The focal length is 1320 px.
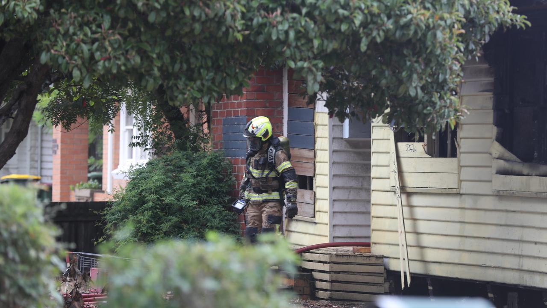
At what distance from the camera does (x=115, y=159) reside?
3459cm

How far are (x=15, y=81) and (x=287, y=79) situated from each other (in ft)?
16.8

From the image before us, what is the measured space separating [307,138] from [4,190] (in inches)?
481

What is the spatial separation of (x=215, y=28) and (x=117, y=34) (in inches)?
28.6

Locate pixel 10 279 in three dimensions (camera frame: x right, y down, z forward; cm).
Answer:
(-133, 64, 670)

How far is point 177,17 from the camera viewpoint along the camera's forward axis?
1000cm

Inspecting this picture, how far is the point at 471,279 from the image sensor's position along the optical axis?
606 inches

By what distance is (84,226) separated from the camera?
903 inches

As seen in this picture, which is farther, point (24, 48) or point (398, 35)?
point (24, 48)

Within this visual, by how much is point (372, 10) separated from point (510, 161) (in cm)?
489

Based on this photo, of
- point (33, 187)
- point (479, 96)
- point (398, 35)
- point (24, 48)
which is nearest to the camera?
point (33, 187)

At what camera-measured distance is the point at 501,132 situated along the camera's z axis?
14781 mm

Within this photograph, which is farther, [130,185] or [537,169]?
[130,185]

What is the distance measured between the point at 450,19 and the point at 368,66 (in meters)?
1.01

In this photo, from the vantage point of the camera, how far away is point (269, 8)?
34.0ft

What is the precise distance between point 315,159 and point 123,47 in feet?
29.7

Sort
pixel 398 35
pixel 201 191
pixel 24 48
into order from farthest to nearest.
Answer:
pixel 201 191, pixel 24 48, pixel 398 35

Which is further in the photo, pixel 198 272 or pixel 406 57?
pixel 406 57

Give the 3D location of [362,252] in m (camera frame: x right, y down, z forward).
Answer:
(1.18, 1.31, 17.55)

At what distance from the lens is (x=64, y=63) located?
9.81m

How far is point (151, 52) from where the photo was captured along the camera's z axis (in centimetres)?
1007

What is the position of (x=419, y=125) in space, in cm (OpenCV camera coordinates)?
(130, -25, 1173)

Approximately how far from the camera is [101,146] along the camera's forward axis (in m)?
43.4
